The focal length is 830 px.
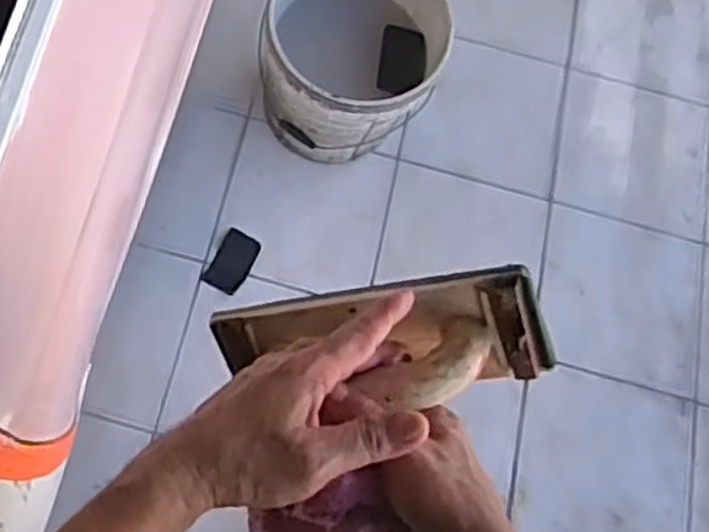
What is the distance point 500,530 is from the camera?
0.497 meters

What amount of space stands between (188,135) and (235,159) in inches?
4.60

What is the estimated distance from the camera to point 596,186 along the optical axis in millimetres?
1748

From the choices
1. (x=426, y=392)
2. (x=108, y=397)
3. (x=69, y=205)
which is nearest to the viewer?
(x=426, y=392)

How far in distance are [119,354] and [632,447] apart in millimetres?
912

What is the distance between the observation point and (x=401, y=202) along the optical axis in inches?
64.67

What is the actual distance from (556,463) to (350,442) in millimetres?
1188

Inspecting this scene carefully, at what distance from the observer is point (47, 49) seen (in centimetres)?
59.0

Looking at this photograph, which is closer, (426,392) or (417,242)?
(426,392)

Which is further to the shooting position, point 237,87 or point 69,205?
point 237,87

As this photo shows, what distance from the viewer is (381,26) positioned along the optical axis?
1.459 metres

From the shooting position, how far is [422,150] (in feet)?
5.455

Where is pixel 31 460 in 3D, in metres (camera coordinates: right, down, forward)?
(-0.293, 0.173, 0.752)

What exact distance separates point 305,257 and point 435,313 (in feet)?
3.385

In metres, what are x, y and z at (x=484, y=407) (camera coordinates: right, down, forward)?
(0.227, 0.247, 1.608)

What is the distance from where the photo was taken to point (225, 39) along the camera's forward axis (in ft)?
5.382

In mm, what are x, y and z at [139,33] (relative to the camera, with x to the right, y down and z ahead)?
(-198, -213, 727)

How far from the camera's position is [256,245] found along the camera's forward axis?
5.126 feet

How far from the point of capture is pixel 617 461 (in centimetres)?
154.3

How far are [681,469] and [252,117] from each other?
3.274 feet

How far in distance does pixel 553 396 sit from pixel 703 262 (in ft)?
1.413

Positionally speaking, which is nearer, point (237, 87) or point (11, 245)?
point (11, 245)

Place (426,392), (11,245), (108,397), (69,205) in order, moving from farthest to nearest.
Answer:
(108,397)
(69,205)
(11,245)
(426,392)
